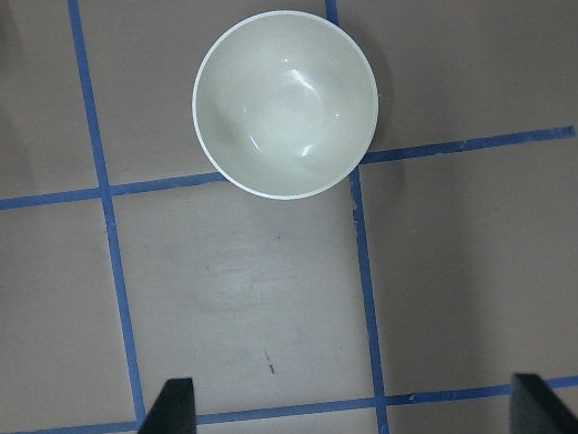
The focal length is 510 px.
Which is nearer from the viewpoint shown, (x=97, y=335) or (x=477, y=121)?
(x=477, y=121)

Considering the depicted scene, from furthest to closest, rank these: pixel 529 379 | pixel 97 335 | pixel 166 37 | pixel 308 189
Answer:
pixel 97 335
pixel 166 37
pixel 308 189
pixel 529 379

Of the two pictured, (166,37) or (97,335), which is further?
(97,335)

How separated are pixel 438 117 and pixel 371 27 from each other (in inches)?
4.09

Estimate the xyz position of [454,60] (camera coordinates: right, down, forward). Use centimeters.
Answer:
(15.1, -14.3, 46.2)

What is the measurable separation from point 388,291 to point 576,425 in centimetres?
38.2

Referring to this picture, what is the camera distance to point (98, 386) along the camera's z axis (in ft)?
1.739

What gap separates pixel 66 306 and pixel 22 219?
0.096 m

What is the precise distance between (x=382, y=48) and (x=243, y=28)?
13.6cm

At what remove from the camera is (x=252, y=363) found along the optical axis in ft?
1.686

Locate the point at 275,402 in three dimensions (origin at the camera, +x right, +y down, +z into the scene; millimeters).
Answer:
(-13, 184, 517)

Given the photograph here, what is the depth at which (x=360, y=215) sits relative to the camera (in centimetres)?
48.8

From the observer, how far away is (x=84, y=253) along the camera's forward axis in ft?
1.686

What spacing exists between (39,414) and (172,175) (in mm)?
282

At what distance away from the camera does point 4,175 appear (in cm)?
51.0

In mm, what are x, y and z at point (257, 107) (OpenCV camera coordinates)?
(-29, -104, 485)

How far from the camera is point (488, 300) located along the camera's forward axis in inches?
19.15

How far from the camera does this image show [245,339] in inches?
20.14

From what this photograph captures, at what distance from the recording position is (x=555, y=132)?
18.19 inches

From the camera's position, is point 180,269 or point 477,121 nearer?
point 477,121

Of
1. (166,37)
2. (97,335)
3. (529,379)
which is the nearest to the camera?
(529,379)

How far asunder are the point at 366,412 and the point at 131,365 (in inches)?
9.37

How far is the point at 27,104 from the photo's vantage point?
0.500 metres
